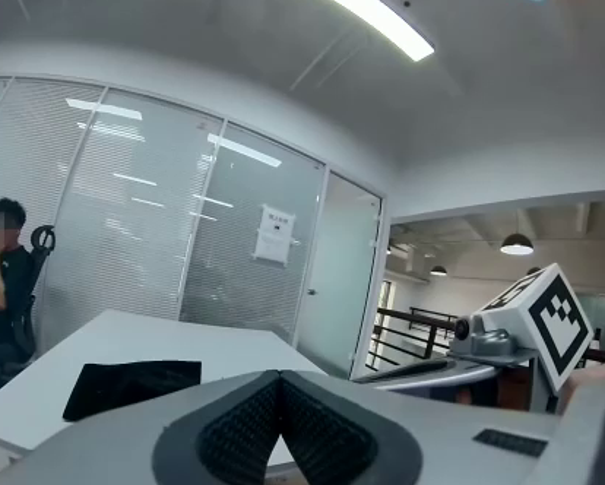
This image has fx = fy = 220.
(1) Could you estimate how far the bag at (132, 386) is from the camera? In metres, please. No need to be exact.
Solution: 0.3 m
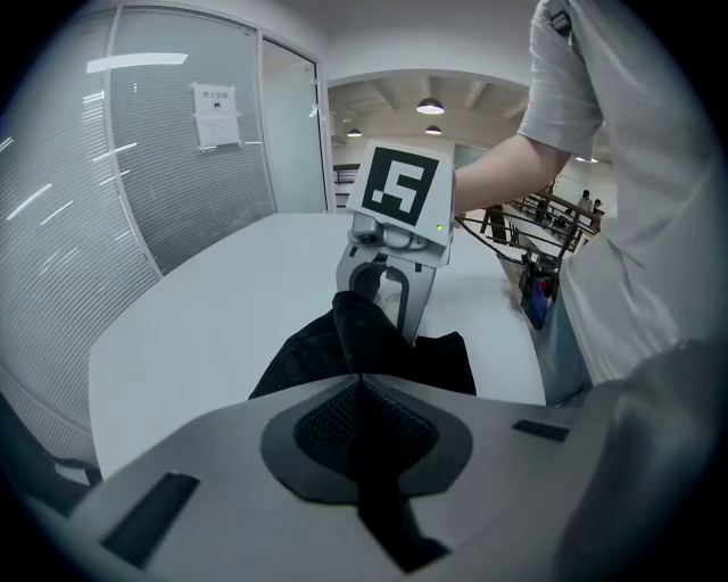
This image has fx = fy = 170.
(2) Could you estimate how far pixel (348, 397) is from the camera? In metres, please. No need to be exact.
Solution: 0.1 m
